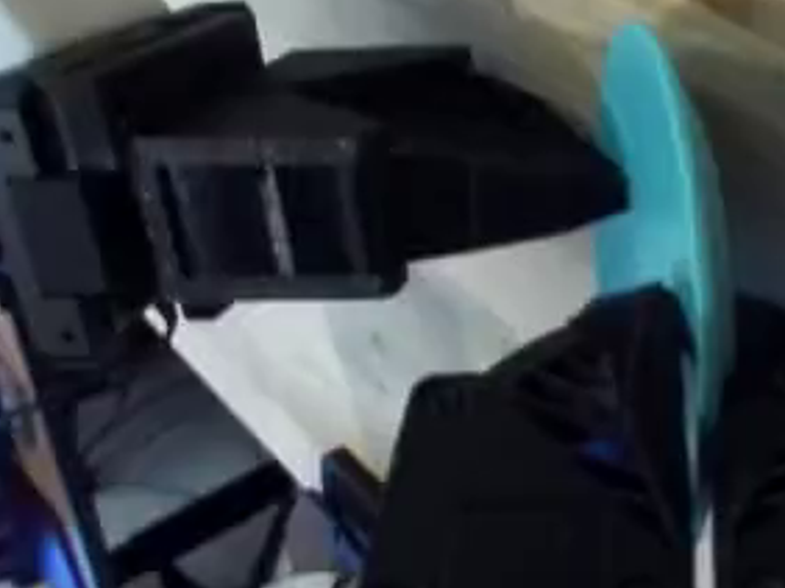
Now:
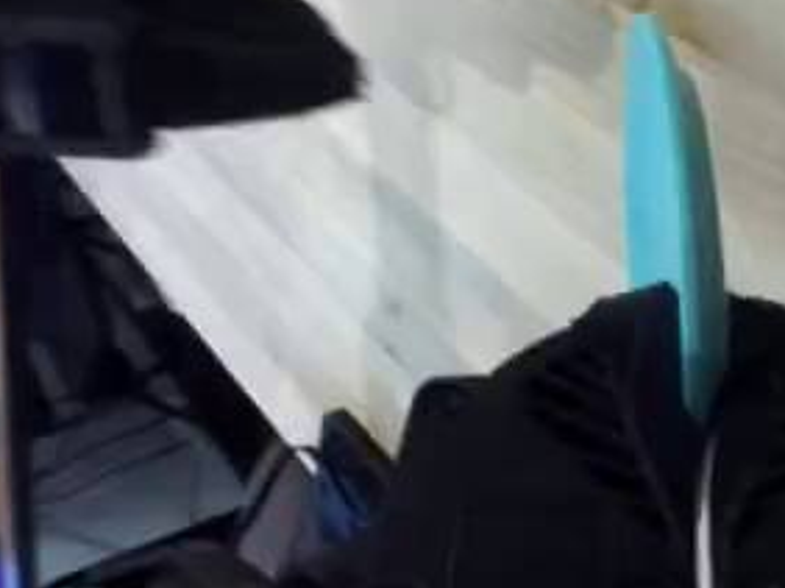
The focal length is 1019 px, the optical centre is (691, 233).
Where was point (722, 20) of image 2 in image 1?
out of view
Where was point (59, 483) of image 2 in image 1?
[122, 439]
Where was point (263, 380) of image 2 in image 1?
[256, 408]
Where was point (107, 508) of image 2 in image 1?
[173, 457]
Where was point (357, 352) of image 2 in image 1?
[347, 384]
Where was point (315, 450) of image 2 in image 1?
[319, 494]
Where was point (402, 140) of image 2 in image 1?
hidden
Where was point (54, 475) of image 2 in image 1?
[115, 431]
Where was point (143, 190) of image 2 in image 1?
hidden
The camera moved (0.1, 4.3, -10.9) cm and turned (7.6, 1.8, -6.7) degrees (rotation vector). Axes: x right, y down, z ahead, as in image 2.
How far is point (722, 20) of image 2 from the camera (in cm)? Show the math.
Match in image 1: out of view, so can't triangulate
Depth by eye ~ 32.9 cm
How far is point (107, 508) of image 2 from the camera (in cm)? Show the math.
Match in image 1: (173, 457)
Lens distortion: small
Without the rotation = (173, 457) rotated by (-7.6, -1.8, 6.7) degrees = (81, 540)
Shift in y = 540 - 508 = 32 px
Pixels from centre = 540 - 233 = 307 px
Depth = (focal length * move down - pixels from centre * move ahead) / shift = (1019 * 4.3 - 307 * (-10.9)) / 32 = (4381.7 - (-3346.3)) / 32 = 7728 / 32 = 241.5 cm
